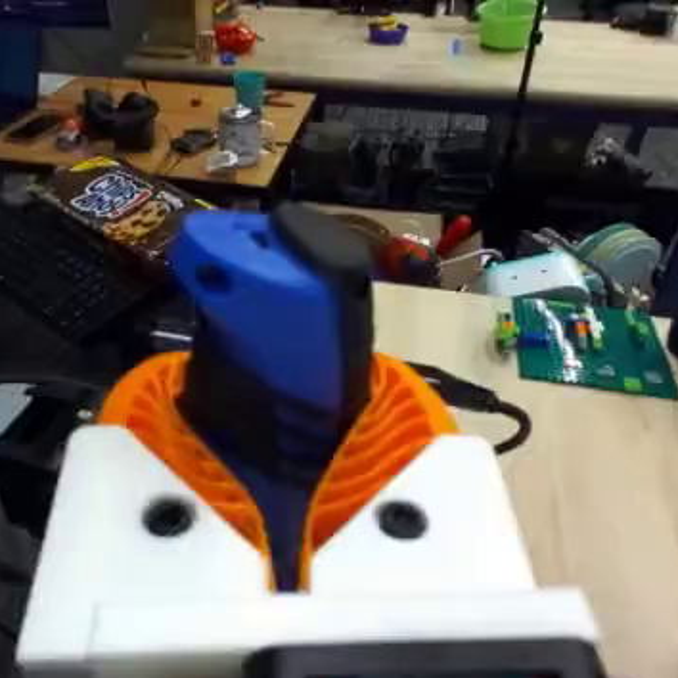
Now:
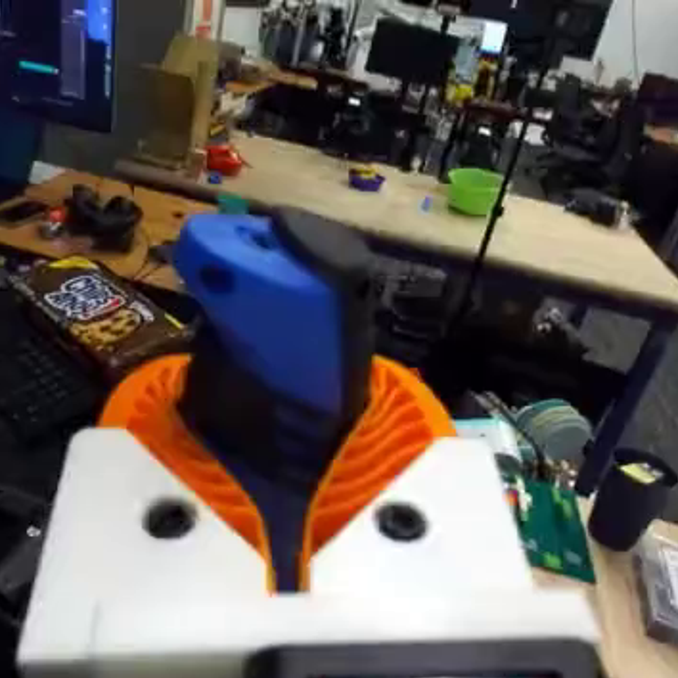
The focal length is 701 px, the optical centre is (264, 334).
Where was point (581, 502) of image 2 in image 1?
[658, 322]
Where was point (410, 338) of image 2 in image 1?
[456, 194]
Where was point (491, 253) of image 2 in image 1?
[532, 89]
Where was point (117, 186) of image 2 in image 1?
[129, 84]
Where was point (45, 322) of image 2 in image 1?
[76, 227]
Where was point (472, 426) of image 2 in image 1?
[528, 265]
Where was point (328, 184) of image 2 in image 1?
[348, 44]
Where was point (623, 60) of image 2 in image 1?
out of view
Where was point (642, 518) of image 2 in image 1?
out of view
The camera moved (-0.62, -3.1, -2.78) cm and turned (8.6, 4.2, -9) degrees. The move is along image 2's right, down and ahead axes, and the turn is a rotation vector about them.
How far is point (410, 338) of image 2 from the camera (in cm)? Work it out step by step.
Same point in image 1: (456, 194)
Lens distortion: small
Corrected for the turn = (456, 194) rotated by (-8.6, -4.2, 9) degrees = (410, 329)
Shift in y = 329 − 338 = -9 px, too small to triangulate
Depth by eye ≈ 291.6 cm
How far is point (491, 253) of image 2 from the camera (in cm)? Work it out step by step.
Same point in image 1: (532, 89)
Lens distortion: small
Corrected for the turn = (532, 89) rotated by (-8.6, -4.2, 9) degrees = (491, 244)
Shift in y = 244 − 253 = -9 px, too small to triangulate
Depth by eye ≈ 213.9 cm
